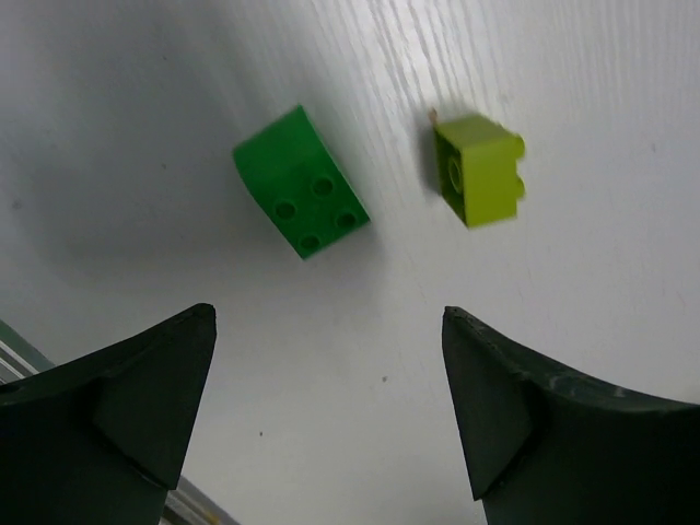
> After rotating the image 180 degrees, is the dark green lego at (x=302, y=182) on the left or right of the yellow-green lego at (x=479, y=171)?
Right
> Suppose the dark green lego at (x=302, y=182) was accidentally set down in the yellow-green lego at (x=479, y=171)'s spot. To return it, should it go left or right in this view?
Left
